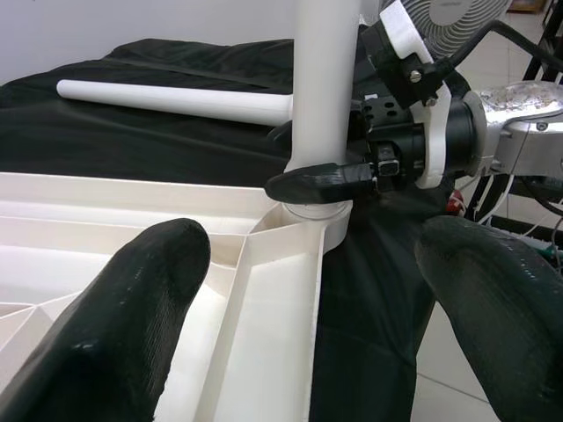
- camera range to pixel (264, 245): 25.7 centimetres
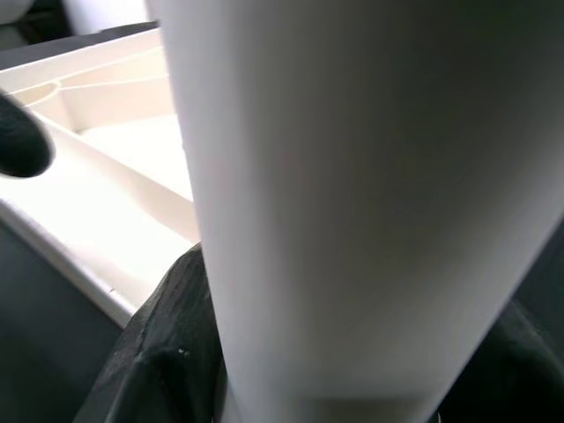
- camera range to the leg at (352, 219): 5.0 centimetres
